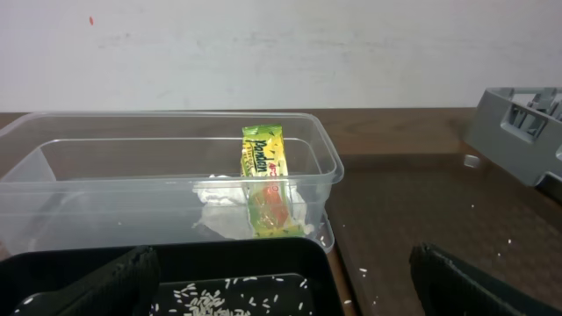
Projected onto the approach axis, the distance from the fingertips to the snack wrapper at x=264, y=161 comes to 8.3 inches.
The snack wrapper at x=264, y=161 is positioned to the gripper's left.
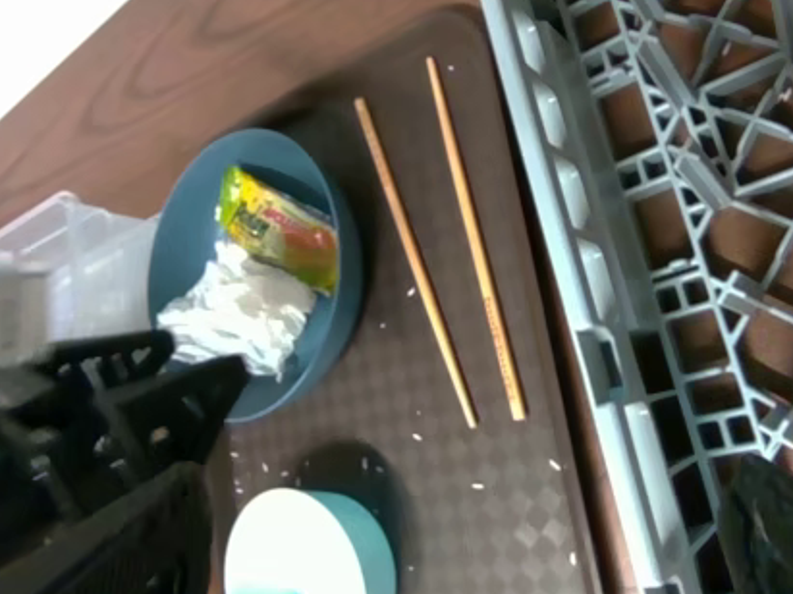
Projected onto the approach axis, the distance from the fingertips to the wooden chopstick at x=431, y=64 comes to 14.2 inches.
The wooden chopstick at x=431, y=64 is positioned to the gripper's left.
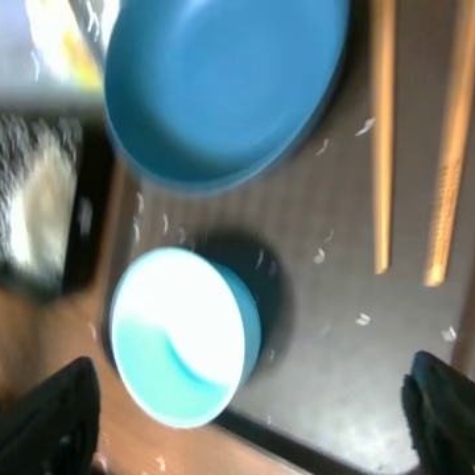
Projected onto the approach axis, the distance from the fingertips to the bowl at x=186, y=323 comes to 8.6 inches.
The wooden chopstick at x=458, y=100 is positioned to the gripper's right.
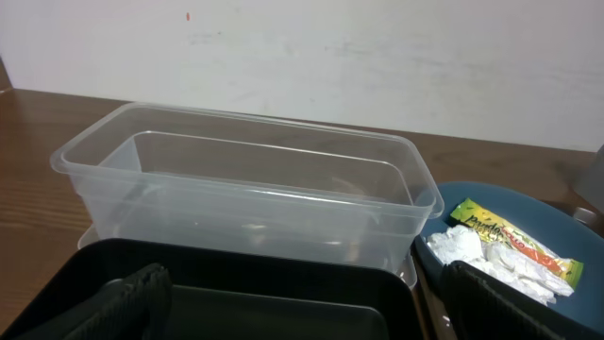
Projected onto the approach axis, the distance from the fingertips to the blue plate at x=545, y=223 comes to 8.5 inches.
The blue plate at x=545, y=223 is positioned to the gripper's right.
